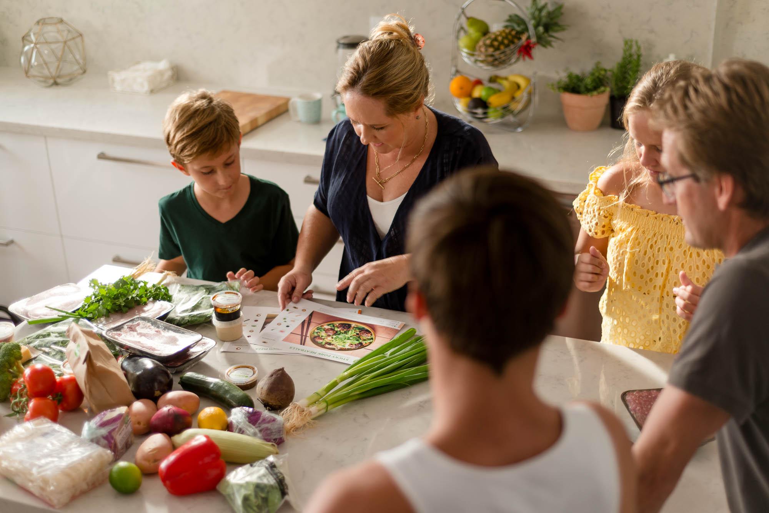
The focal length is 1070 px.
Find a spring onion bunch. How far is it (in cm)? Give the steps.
Pixel: (364, 380)
Edge pixels: (284, 422), (426, 348)
Size in the image = sqrt((426 - 284)^2 + (422 - 348)^2) = 160 px
Real size ≈ 31.7 cm
Distance from the camera = focal length * real size / size in the image = 1070 * 31.7 / 160 = 212.0 cm
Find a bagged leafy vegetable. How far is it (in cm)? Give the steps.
Pixel: (58, 343)
Edge pixels: (20, 344), (114, 344)
Size in the image = 114 - 20 = 94 px
Real size ≈ 19.7 cm
Distance from the camera = focal length * real size / size in the image = 1070 * 19.7 / 94 = 224.2 cm
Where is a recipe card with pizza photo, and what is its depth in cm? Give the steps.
Pixel: (328, 332)
Edge pixels: (265, 329), (394, 335)
Size in the image = sqrt((394 - 265)^2 + (335 - 329)^2) = 129 px
Real size ≈ 28.3 cm
Distance from the camera = focal length * real size / size in the image = 1070 * 28.3 / 129 = 234.7 cm
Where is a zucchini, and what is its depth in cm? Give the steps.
Pixel: (230, 445)
Edge pixels: (170, 437), (277, 453)
Size in the image = sqrt((277 - 170)^2 + (453 - 437)^2) = 108 px
Real size ≈ 19.3 cm
Distance from the camera = focal length * real size / size in the image = 1070 * 19.3 / 108 = 191.2 cm
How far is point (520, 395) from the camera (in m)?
1.405
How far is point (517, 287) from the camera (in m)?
1.364
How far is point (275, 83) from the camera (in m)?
4.001
